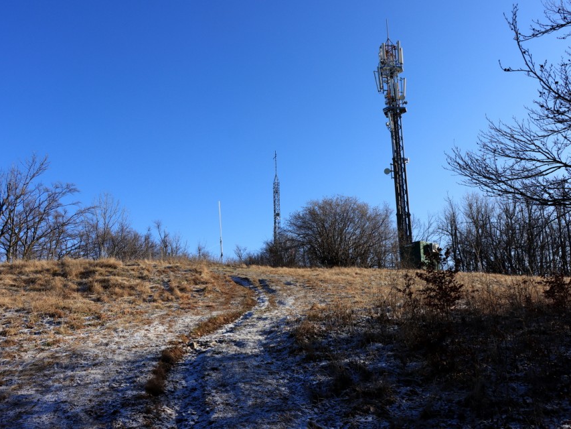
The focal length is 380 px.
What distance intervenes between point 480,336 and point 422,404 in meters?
2.20

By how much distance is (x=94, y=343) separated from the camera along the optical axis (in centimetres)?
756

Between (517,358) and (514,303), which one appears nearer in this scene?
(517,358)

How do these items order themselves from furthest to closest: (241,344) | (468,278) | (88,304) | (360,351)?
1. (468,278)
2. (88,304)
3. (241,344)
4. (360,351)

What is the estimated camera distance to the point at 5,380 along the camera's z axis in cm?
572

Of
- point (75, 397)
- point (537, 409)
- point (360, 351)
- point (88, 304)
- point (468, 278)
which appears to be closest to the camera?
point (537, 409)

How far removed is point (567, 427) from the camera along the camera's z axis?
3.65 m

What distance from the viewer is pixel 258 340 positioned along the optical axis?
24.6 feet

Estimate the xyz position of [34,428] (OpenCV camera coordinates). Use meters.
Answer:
(-2.76, 2.36, 4.32)

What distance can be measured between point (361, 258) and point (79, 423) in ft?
104

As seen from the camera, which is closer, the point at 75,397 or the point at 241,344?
the point at 75,397

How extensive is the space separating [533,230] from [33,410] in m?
8.32

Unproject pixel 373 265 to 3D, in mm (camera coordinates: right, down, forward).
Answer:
(8028, 4591, 34534)

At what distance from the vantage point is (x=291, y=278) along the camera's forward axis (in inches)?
689

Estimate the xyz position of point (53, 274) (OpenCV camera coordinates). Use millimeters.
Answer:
(-9618, 2497, 16286)

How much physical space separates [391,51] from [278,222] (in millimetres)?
23155

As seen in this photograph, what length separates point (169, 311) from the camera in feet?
36.2

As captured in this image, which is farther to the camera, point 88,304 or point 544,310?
point 88,304

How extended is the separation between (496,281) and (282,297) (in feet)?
22.8

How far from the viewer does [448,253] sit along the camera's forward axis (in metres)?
6.47

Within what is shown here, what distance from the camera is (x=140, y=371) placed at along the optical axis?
5.91 meters

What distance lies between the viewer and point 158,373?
579cm

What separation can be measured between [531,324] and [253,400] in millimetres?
4751
